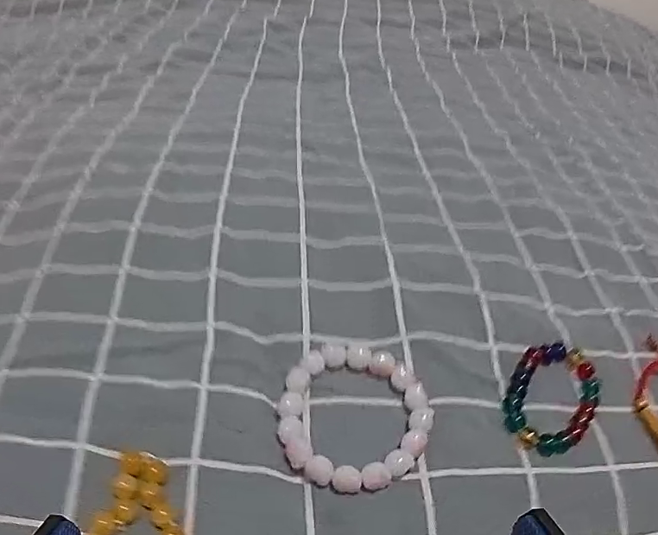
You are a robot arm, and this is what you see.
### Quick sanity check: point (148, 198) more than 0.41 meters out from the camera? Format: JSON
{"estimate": false}

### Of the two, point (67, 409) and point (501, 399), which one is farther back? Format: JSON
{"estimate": "point (501, 399)"}

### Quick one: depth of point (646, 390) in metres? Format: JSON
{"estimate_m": 0.262}

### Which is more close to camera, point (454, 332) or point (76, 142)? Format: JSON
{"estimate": "point (454, 332)"}

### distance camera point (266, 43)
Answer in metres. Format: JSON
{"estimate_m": 0.615}

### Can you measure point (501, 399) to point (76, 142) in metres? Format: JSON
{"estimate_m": 0.361}

